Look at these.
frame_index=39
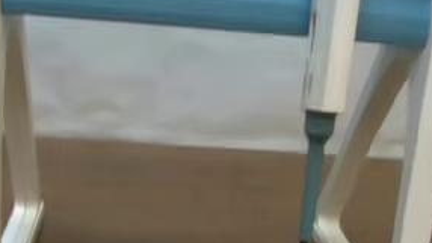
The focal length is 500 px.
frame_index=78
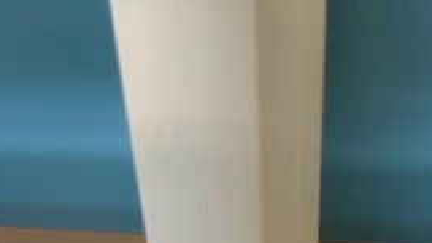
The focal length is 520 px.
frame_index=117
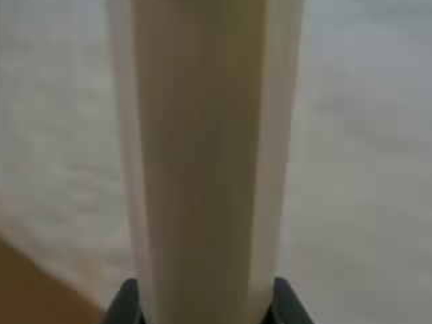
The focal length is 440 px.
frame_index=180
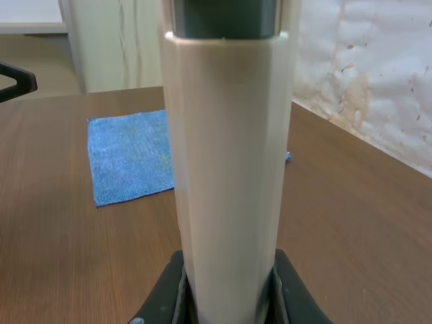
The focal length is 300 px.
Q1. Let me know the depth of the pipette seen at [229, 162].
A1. 0.058 m

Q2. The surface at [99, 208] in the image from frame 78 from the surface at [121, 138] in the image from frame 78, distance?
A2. 0.017 m

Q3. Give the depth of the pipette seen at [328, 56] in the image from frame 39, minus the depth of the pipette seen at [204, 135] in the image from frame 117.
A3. 0.236 m

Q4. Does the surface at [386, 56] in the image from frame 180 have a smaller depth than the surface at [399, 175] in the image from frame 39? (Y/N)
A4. Y

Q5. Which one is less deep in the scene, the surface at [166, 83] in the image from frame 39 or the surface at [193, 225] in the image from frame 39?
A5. the surface at [193, 225] in the image from frame 39

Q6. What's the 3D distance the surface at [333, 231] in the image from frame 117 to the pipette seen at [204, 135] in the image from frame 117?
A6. 0.505 m

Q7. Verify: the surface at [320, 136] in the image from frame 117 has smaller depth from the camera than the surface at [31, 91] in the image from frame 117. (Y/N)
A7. Y

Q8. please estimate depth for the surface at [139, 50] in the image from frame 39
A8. 0.614 m

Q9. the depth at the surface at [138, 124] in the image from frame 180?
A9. 0.610 m

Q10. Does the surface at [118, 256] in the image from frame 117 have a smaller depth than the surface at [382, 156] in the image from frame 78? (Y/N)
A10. N

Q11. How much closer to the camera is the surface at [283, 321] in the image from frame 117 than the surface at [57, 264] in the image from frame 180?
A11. 0.230 m

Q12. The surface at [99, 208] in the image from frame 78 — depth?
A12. 0.108 m

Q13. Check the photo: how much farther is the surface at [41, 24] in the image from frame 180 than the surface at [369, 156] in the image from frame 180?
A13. 0.671 m

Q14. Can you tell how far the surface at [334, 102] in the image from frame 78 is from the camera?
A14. 0.090 m

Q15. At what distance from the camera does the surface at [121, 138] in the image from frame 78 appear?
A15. 0.102 m

